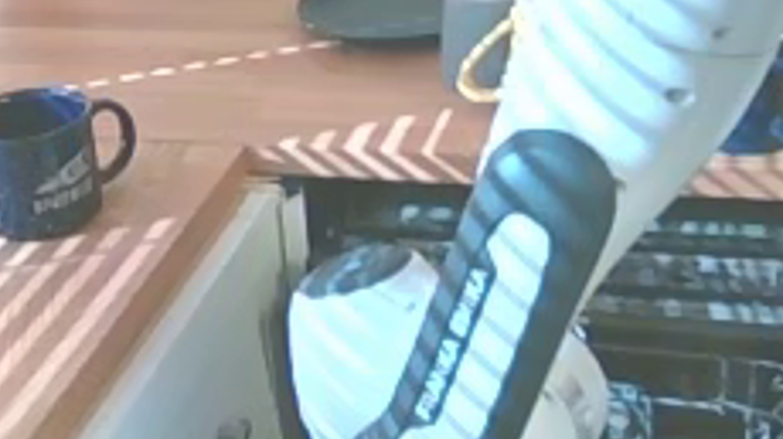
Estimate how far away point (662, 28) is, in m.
0.589
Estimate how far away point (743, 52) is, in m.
0.597
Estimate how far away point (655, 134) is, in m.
0.595
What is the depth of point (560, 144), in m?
0.595
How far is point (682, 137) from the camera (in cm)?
59.9
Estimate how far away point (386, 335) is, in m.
0.738
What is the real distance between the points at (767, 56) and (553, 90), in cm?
9.8
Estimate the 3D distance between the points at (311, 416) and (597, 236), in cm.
24.4
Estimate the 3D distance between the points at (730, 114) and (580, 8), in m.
0.084
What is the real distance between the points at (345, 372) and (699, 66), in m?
0.269
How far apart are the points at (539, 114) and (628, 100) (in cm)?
4.1
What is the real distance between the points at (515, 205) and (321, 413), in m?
0.216
